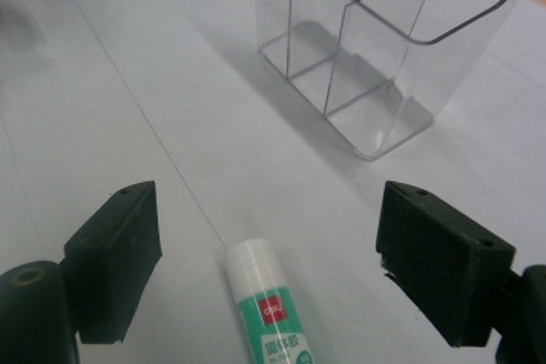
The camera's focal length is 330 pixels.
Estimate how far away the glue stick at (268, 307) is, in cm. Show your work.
True span: about 2.4 cm
Edges: (241, 318), (291, 300)
Apparent span = sqrt((291 - 241)^2 + (318 - 300)^2) = 53 px
Distance from the camera = focal length * true span / apparent span = 330 * 2.4 / 53 = 14.9 cm
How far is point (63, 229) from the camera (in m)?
0.20
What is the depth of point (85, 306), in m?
0.07
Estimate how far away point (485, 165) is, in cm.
19.8
